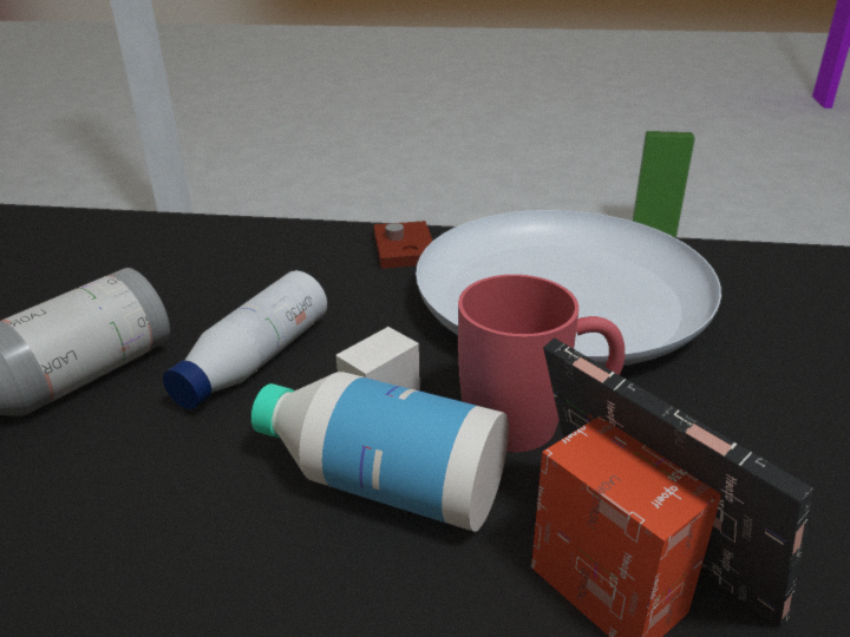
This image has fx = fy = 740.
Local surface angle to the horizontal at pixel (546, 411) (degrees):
85
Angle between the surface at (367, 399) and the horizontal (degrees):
8
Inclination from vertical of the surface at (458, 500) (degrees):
11
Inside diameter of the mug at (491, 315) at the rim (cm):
6.6
